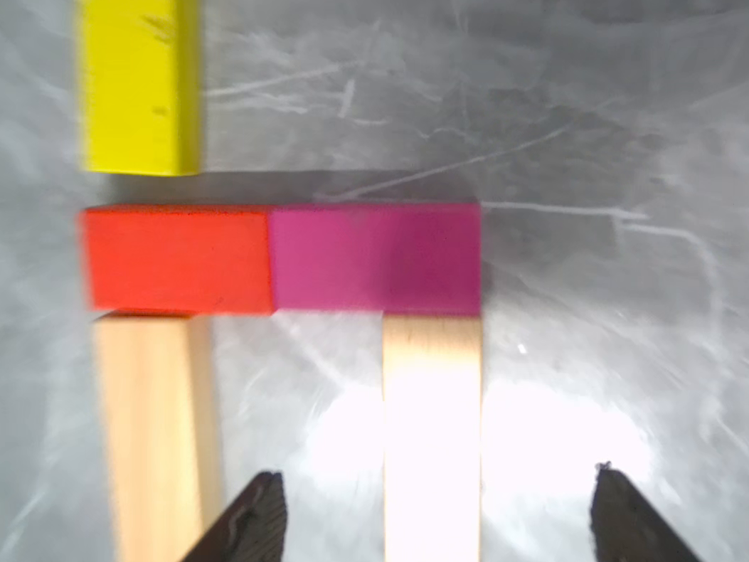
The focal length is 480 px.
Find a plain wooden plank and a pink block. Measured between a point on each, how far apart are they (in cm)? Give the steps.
Plain wooden plank: pixel (434, 347), depth ≈ 13.8 cm
Pink block: pixel (391, 258), depth ≈ 13.5 cm
Gap across the image ≈ 2.7 cm
Depth gap = 13.8 - 13.5 = 0.3 cm
Distance = √(gap across the image² + depth gap²) = √(2.7² + 0.3²) = 2.7 cm
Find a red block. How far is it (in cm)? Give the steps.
Location: (168, 258)
Opposite edges: (177, 207), (177, 313)
Apparent size = 313 - 207 = 106 px
Real size ≈ 3.0 cm
Depth = focal length · real size / apparent size = 480 · 3.0 / 106 = 13.6 cm
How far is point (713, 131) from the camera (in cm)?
13.5
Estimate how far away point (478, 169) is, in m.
0.144
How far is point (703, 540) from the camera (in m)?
0.151
